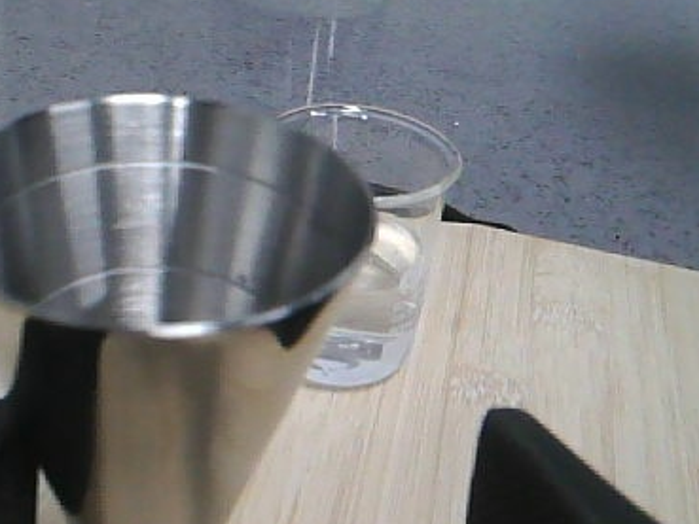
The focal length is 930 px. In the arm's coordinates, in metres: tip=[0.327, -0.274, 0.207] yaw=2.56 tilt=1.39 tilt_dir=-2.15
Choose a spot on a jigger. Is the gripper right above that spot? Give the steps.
Jigger: at (150, 250)
Going straight down, the gripper lands at: (259, 469)
Gap right in the image ~ -0.016 m
Gap up in the image ~ 0.018 m
Image right, in the arm's axes = (cos(yaw), sin(yaw)) = (cos(2.56), sin(2.56)) = (-0.836, 0.549)
Image up, in the arm's axes = (-sin(yaw), cos(yaw)) = (-0.549, -0.836)
Move = gap right * image right + gap up * image up = -0.016 * (-0.836, 0.549) + 0.018 * (-0.549, -0.836) = (0.003, -0.024) m
New position = tip + move = (0.327, -0.274) + (0.003, -0.024) = (0.330, -0.298) m
Length of the move = sqrt(0.003**2 + (-0.024)**2) = 0.024 m
Lined up (within 0.02 m)? 0.024 >= 0.02, so no
